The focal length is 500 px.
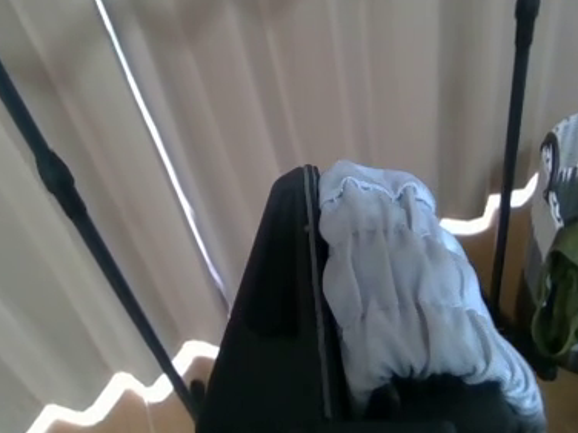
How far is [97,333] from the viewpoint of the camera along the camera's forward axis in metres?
1.165

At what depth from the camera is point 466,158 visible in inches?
50.97

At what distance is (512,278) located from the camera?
4.282 feet

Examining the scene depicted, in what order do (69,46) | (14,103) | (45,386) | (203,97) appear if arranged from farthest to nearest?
(45,386) > (203,97) > (69,46) > (14,103)

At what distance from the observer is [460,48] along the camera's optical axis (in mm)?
1074

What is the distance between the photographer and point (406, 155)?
1205 millimetres

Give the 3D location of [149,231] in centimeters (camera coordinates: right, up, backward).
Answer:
(-29.5, -3.0, -105.8)

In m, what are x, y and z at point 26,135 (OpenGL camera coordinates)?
(-0.289, 0.089, -0.546)

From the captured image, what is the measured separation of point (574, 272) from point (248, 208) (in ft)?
2.120

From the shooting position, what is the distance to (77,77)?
0.818m

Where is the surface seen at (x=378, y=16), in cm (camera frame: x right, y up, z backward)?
(17.3, 39.1, -96.8)

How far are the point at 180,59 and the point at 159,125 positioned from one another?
122mm

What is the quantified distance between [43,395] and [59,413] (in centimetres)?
8.1

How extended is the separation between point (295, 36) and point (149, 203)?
43.1 centimetres

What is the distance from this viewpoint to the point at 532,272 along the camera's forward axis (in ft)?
3.651

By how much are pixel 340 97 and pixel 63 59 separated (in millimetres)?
518

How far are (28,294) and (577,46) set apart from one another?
1.392m

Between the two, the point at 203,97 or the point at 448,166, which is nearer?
the point at 203,97

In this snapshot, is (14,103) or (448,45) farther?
(448,45)

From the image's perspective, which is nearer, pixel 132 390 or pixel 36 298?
pixel 36 298

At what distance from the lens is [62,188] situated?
0.591 meters

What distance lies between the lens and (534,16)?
74.3 centimetres

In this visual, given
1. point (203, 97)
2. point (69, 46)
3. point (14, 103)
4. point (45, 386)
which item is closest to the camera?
point (14, 103)
